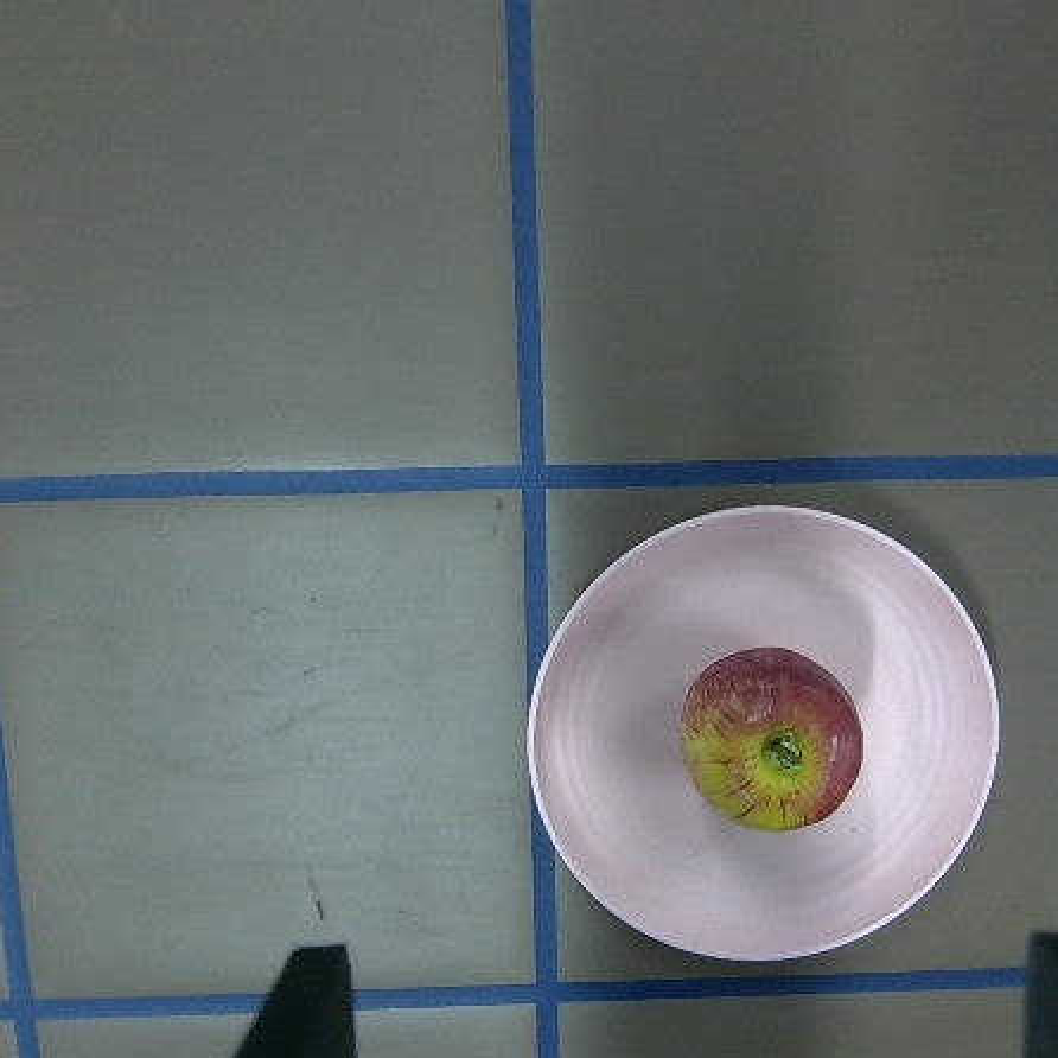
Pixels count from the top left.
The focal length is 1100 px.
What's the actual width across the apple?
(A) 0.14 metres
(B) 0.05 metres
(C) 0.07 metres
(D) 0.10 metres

(C) 0.07 metres

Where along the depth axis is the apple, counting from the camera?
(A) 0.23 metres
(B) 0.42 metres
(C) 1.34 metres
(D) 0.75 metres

(B) 0.42 metres

